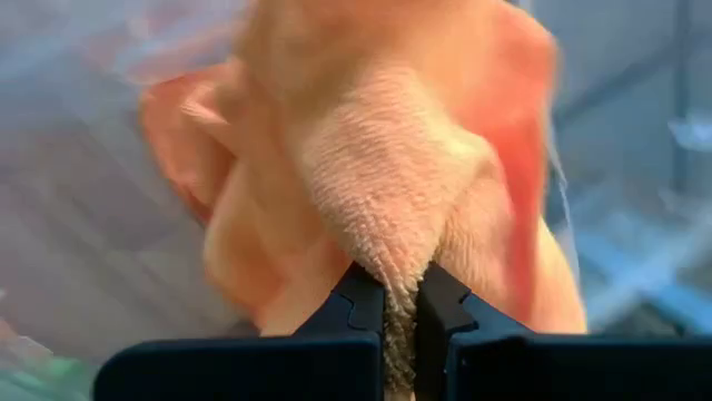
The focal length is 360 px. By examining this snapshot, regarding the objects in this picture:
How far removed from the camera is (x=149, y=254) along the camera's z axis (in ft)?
0.784

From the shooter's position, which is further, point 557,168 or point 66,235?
point 557,168

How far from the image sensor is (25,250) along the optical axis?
8.47 inches

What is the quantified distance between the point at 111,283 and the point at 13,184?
79 millimetres

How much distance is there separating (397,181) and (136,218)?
204 mm

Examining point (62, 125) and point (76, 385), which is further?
point (76, 385)

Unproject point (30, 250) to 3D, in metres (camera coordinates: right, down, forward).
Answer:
(-0.201, 0.029, 0.216)

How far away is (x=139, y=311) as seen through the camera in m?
0.251

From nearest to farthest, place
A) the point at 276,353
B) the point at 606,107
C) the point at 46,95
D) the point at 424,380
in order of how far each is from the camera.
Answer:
1. the point at 276,353
2. the point at 424,380
3. the point at 46,95
4. the point at 606,107

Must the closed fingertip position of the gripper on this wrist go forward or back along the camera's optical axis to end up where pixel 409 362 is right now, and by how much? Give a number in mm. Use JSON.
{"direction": "back", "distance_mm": 28}

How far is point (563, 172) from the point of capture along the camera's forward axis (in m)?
0.316

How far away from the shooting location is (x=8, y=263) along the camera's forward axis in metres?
0.215

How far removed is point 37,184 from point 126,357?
237mm

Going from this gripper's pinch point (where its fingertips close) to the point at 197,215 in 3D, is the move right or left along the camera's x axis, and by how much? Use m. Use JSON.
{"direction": "left", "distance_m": 0.117}

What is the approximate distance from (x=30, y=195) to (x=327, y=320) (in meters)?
0.234

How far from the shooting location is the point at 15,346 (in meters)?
0.234

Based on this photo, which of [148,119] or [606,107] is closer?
[148,119]

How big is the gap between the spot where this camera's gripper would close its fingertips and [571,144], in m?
0.268

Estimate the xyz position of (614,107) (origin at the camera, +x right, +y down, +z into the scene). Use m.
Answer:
(0.215, -0.081, 0.307)

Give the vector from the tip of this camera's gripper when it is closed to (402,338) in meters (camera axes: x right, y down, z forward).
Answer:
(-0.002, 0.011, -0.030)

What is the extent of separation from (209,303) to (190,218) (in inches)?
2.73

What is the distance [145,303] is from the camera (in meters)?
0.250

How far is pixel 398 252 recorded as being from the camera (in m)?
0.084

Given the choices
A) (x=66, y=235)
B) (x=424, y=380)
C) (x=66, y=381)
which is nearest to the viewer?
(x=424, y=380)

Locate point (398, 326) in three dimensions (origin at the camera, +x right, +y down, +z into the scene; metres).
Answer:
(0.008, 0.027, 0.078)

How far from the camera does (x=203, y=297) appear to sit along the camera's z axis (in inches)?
10.32

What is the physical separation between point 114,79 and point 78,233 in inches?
3.84
